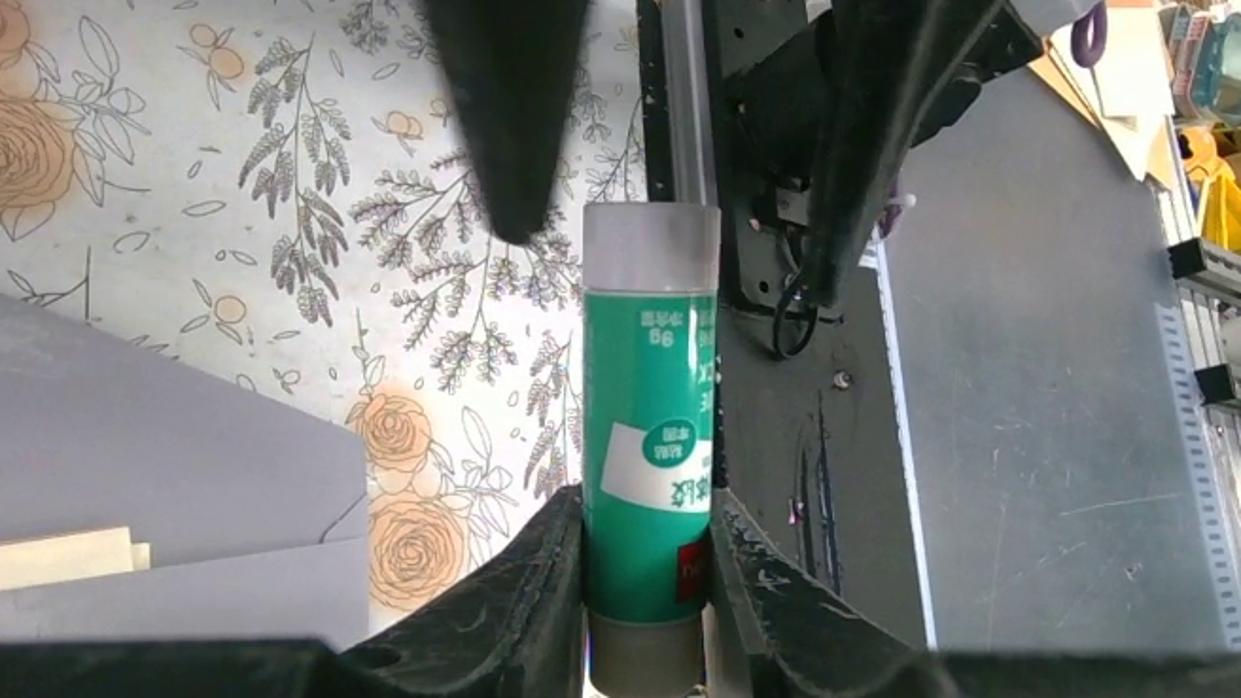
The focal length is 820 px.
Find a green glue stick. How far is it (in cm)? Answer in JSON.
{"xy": [651, 243], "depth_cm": 10.9}
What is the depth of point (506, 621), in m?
0.085
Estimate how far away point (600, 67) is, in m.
0.377
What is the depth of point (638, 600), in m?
0.118
